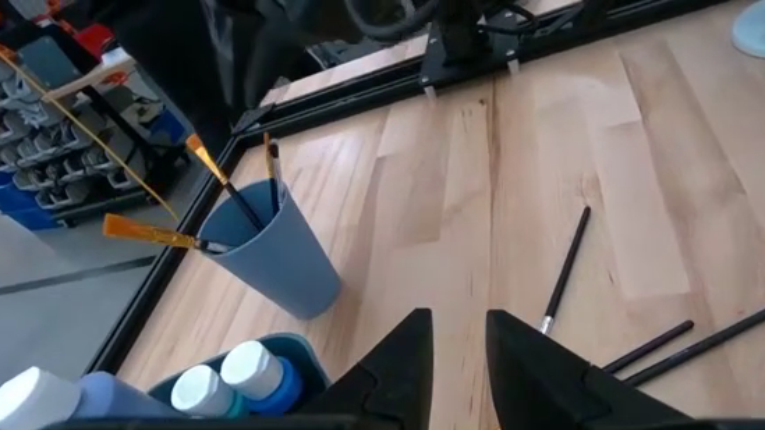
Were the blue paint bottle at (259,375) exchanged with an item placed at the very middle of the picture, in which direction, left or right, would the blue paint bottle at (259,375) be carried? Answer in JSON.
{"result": "right"}
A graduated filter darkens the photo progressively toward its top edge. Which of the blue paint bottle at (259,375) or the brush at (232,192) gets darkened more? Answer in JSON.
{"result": "the brush"}
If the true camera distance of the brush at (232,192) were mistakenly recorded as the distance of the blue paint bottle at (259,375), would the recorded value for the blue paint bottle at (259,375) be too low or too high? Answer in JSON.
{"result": "too high"}
